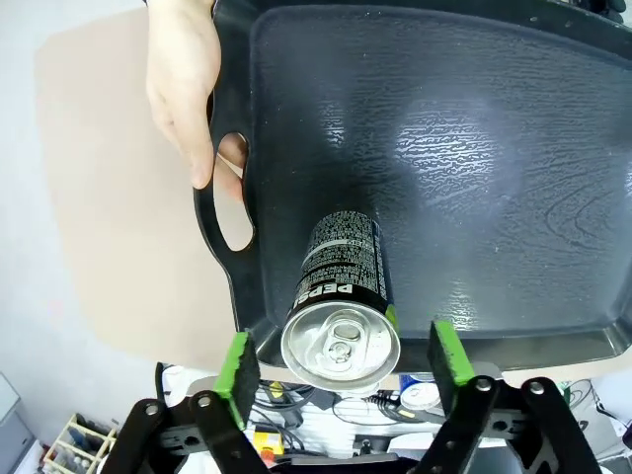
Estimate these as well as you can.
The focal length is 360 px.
If I'm looking through this camera, how far away is the tray seen at (473, 147) (m)?
=> 0.271
Of pixel (84, 66) and pixel (197, 79), which sits deeper in the scene?
=> pixel (84, 66)
For my depth test, please say which of pixel (116, 389) and pixel (185, 51) is the farther object.
=> pixel (116, 389)
Camera distance of pixel (421, 451) (m)?
=> 0.797
Hey, which is nearer the camera, pixel (90, 241) or pixel (84, 360)?
=> pixel (90, 241)
